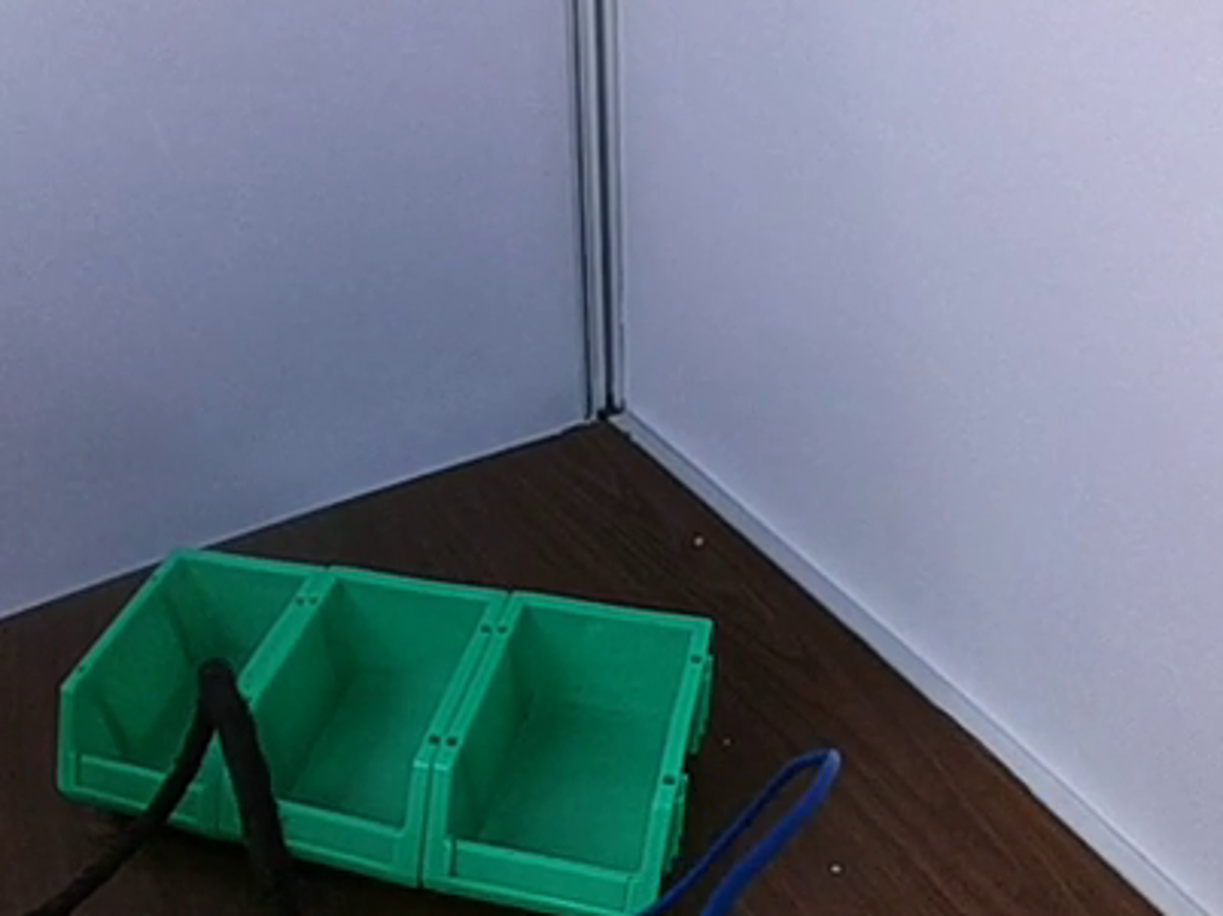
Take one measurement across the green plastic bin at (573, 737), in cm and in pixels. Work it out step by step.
Actual size: about 12.4 cm
Edge pixels: (449, 729), (687, 779)
Apparent size = sqrt((687 - 449)^2 + (779 - 729)^2) = 243 px
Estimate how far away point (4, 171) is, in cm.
60.8
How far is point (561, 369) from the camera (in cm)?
95.9
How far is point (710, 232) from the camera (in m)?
0.758
